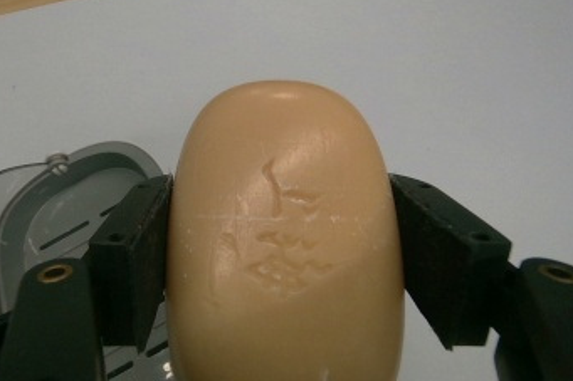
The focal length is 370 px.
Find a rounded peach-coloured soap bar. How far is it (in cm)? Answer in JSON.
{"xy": [286, 284], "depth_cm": 7.5}
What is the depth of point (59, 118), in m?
0.244
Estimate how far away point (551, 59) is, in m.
0.300
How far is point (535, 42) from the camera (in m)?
0.311
